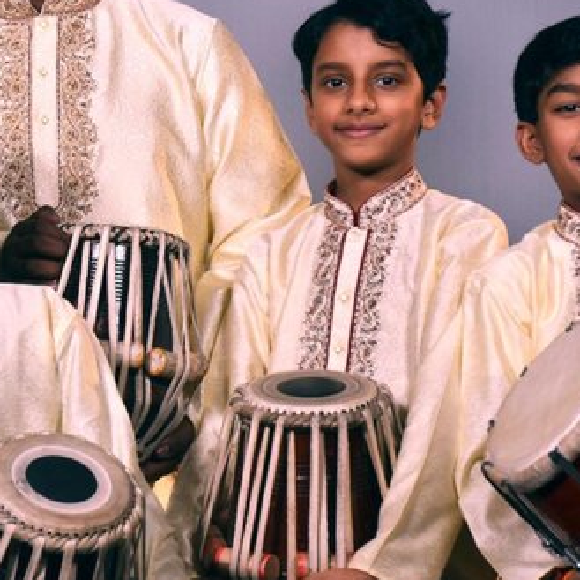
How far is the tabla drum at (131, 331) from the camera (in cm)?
355.9
